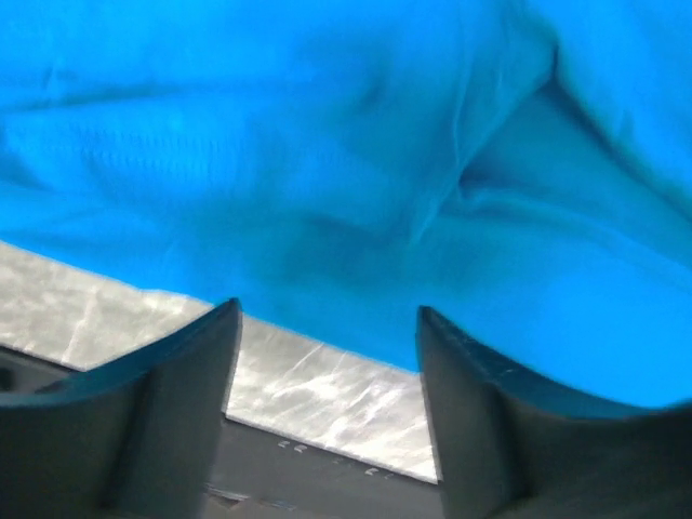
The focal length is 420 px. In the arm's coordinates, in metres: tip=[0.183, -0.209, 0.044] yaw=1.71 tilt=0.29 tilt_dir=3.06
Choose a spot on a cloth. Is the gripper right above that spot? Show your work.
Cloth: pixel (342, 164)
Where the gripper would land: (326, 261)
Error right in the image ≈ 0.006 m
Error up in the image ≈ 0.042 m
Image right, in the arm's axes = (cos(yaw), sin(yaw)) = (cos(1.71), sin(1.71)) = (-0.139, 0.990)
Image up, in the arm's axes = (-sin(yaw), cos(yaw)) = (-0.990, -0.139)
Move = error right × image right + error up × image up = 0.006 × (-0.139, 0.990) + 0.042 × (-0.990, -0.139) = (-0.042, 0.000) m
New position = tip + move = (0.183, -0.209) + (-0.042, 0.000) = (0.141, -0.209) m
Distance to move = √((-0.042)² + 0.000²) = 0.042 m
Lined up (within 0.02 m)? 0.042 ≥ 0.02, so no
